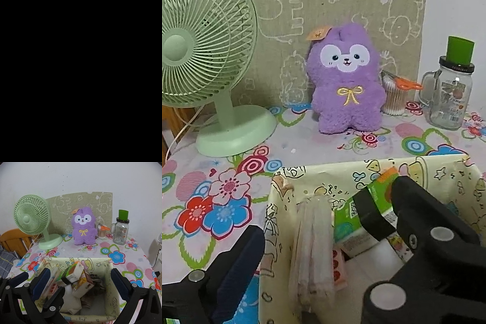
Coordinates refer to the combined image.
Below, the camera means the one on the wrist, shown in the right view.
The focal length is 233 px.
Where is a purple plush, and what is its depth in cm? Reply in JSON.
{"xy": [347, 87], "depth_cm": 38.6}
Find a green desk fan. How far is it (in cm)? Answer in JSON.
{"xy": [189, 41], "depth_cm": 20.8}
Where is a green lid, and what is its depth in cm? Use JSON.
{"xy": [460, 52], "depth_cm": 35.0}
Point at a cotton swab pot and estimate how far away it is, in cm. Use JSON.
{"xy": [396, 94], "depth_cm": 45.1}
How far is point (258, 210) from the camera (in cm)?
28.5
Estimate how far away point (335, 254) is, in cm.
17.7
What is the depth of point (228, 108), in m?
0.385
